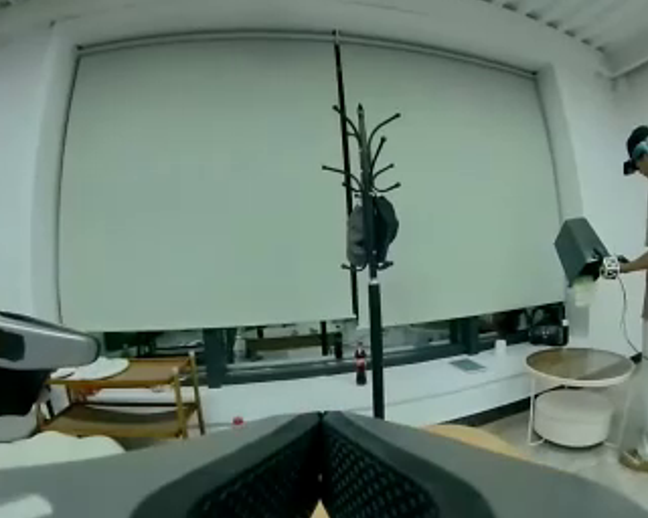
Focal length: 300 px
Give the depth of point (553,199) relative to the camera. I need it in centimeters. 207.2 cm.
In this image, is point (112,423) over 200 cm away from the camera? No.
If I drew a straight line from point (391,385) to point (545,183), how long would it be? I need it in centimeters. 192.7 cm.
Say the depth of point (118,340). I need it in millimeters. 1949 mm.
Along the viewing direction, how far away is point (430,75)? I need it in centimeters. 192.2 cm.
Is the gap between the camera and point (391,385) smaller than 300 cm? Yes.
